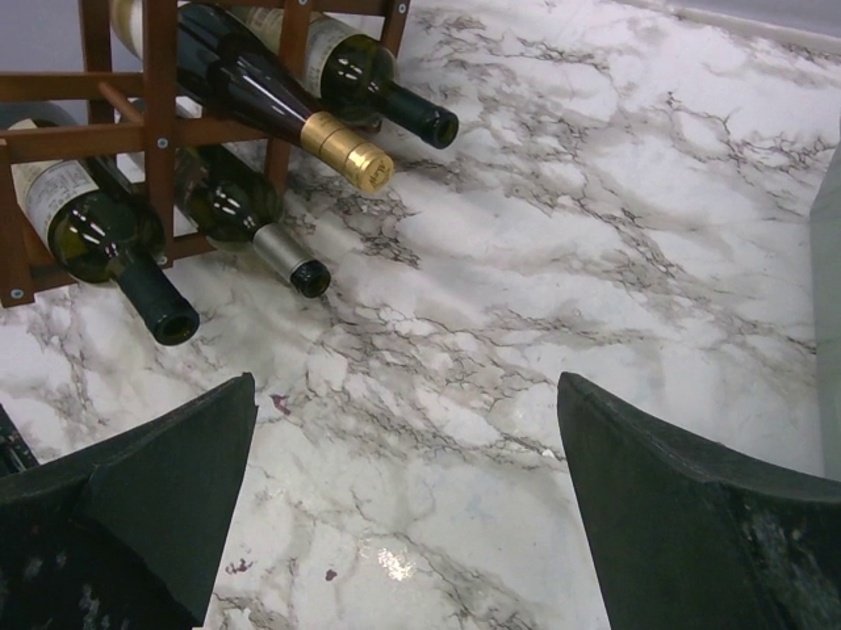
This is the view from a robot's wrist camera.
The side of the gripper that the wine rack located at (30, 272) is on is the left.
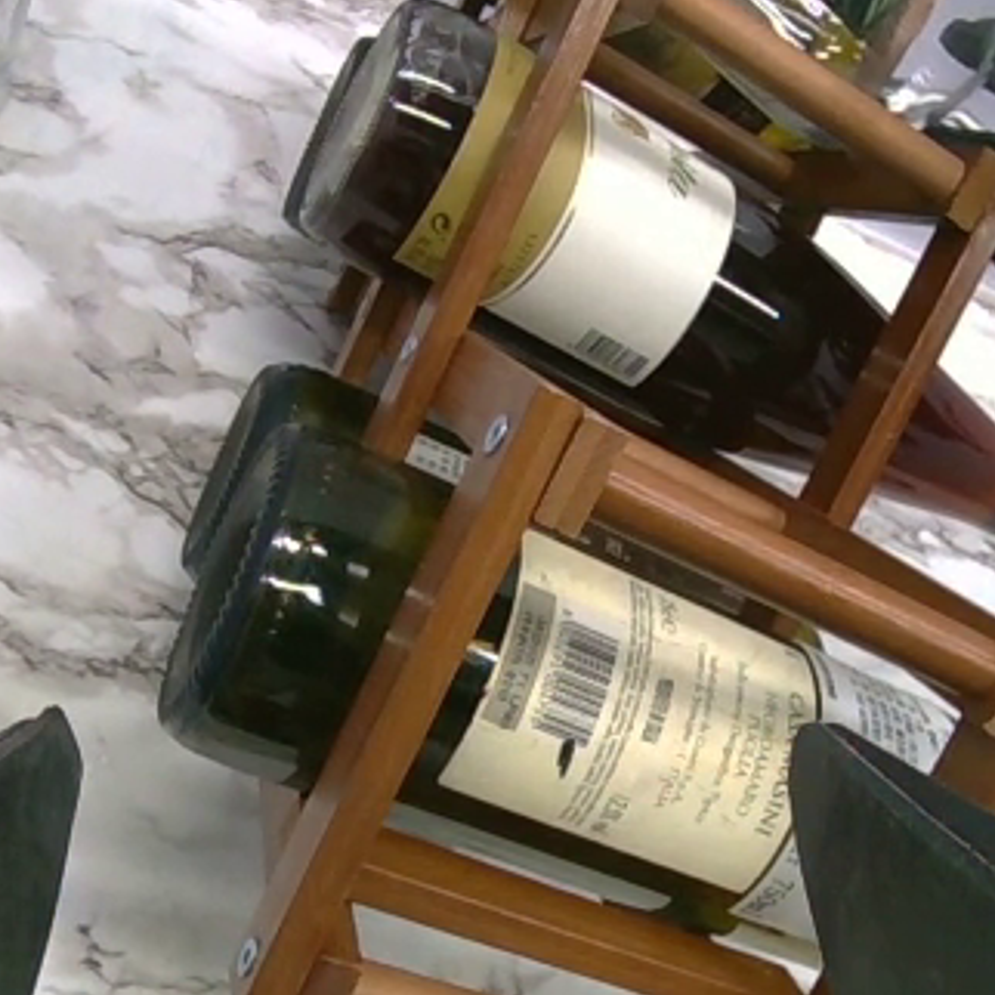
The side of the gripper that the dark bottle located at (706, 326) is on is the right.
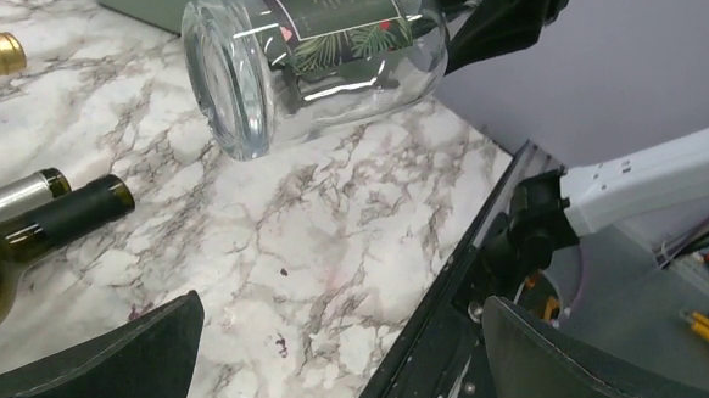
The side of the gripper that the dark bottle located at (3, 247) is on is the left.
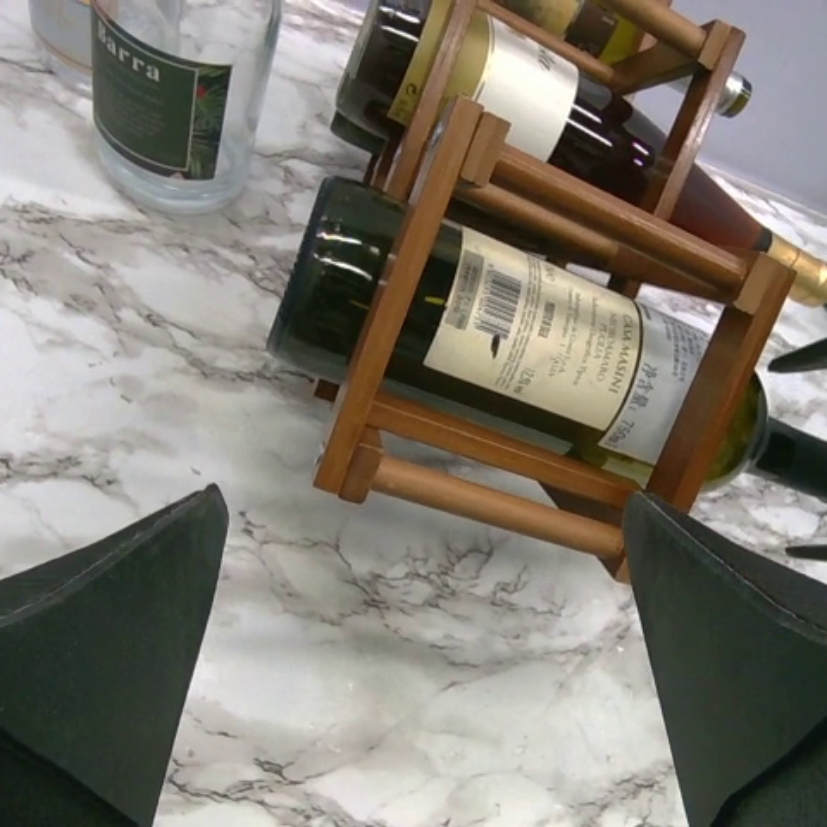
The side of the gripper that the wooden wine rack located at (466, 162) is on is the right.
